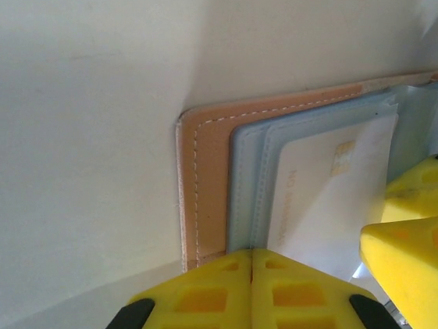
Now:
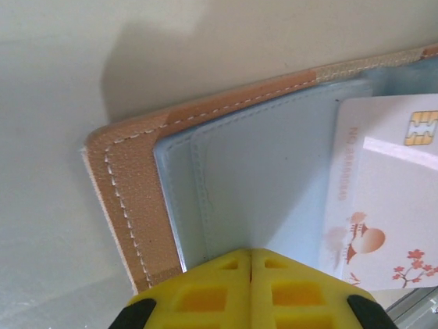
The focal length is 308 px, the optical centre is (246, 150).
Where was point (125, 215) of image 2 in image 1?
moved
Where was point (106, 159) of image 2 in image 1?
moved
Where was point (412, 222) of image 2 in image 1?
hidden
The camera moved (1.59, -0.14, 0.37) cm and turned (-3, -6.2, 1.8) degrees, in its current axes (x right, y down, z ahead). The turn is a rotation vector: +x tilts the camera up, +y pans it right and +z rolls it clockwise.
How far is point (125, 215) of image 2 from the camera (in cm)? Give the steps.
Match in image 1: it moved, so can't triangulate
Estimated depth: about 6.8 cm
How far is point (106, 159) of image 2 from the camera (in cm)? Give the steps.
Match in image 1: it moved, so can't triangulate
Estimated depth: about 6.1 cm
